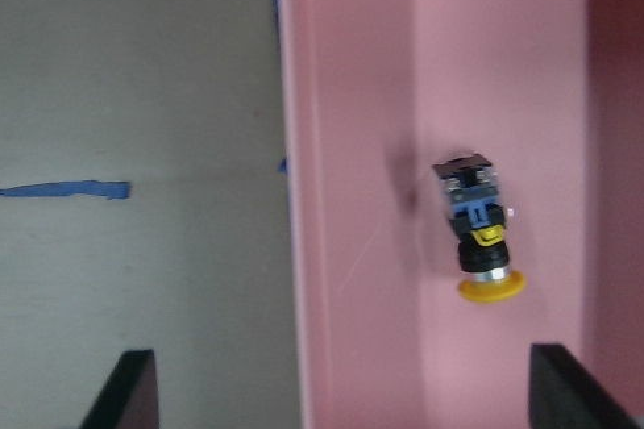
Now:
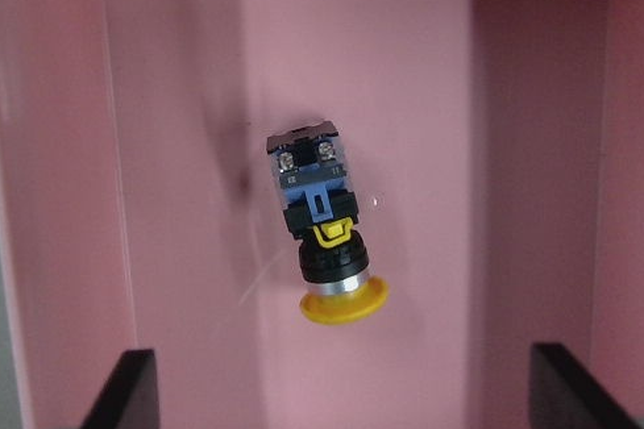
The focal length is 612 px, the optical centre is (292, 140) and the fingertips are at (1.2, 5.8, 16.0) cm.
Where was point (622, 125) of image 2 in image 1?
out of view
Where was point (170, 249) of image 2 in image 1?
[355, 248]
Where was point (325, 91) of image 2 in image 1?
[475, 132]
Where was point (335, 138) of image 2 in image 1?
[489, 168]
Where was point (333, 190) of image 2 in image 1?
[488, 205]
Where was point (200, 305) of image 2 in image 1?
[376, 290]
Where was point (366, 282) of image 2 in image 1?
[509, 273]
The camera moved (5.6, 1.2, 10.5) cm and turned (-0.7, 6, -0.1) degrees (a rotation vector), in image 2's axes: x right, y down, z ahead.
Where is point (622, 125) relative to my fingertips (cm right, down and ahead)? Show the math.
Same point in image 1: out of view, so can't triangulate
Estimated depth ≈ 27.0 cm
Right of the camera = (x - centre x) · depth / focal length = (622 - 292) · 27.0 / 612 = 14.6 cm
Down from the camera = (y - centre y) · depth / focal length = (125 - 140) · 27.0 / 612 = -0.7 cm
From the fingertips = (right, down, depth) - fingertips = (14.6, -0.7, 27.0) - (1.2, 5.8, 16.0) = (13.4, -6.5, 11.0) cm
If I closed now, would that point be between the fingertips? no
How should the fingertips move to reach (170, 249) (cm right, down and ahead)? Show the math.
Same point in image 1: (355, 248)
Lens distortion: small
Without the rotation = (355, 248) rotated by (0.7, -6, 0.1) degrees = (290, 240)
Parallax in x = 290 - 170 = 120 px
Pixels from centre = 290 - 292 = -2 px
Depth = (focal length · move right - pixels from centre · move ahead) / parallax = (612 · 5.6 - (-2) · 10.5) / 120 = (3427.2 - (-21)) / 120 = 3448.2 / 120 = 28.7 cm
Right of the camera = (x - centre x) · depth / focal length = (170 - 292) · 28.7 / 612 = -5.7 cm
Down from the camera = (y - centre y) · depth / focal length = (249 - 140) · 28.7 / 612 = 5.1 cm
From the fingertips = (right, down, depth) - fingertips = (-5.7, 5.1, 28.7) - (1.2, 5.8, 16.0) = (-6.9, -0.7, 12.7) cm
If I closed now, would that point be between the fingertips? no
